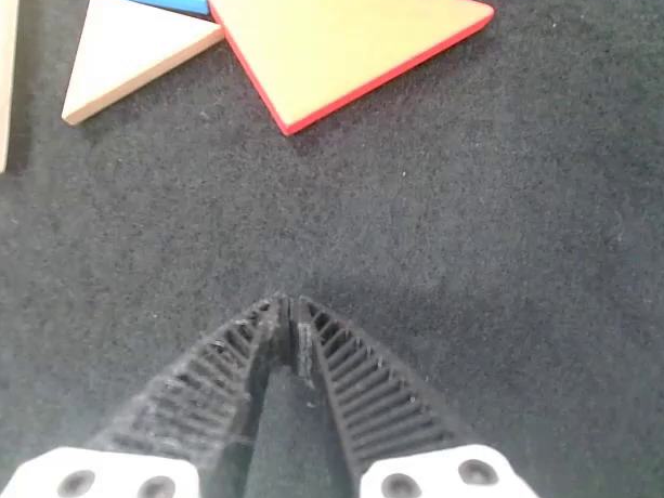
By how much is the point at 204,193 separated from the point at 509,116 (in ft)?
0.310

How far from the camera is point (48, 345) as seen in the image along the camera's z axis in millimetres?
133

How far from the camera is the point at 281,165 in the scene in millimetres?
142

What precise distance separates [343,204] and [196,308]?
0.168ft

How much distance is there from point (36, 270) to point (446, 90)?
0.421 ft

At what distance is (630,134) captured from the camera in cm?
15.5

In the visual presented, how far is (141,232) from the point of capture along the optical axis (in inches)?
5.38

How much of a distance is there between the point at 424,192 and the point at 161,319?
8.3 centimetres

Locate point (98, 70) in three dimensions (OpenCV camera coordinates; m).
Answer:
(-0.063, -0.048, 0.131)

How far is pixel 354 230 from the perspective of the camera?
0.469ft

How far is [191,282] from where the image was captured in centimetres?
13.7

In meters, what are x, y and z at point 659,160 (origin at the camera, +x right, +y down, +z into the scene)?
(0.102, -0.027, 0.155)

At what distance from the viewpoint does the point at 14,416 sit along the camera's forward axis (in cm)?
13.1

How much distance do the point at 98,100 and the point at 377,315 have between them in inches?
3.81

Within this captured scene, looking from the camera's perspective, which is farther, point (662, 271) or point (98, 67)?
point (662, 271)

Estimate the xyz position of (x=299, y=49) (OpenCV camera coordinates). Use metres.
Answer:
(-0.010, -0.059, 0.144)

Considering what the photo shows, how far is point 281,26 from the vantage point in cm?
14.5

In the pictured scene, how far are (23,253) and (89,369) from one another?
36 mm

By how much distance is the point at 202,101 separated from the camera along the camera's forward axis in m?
0.141
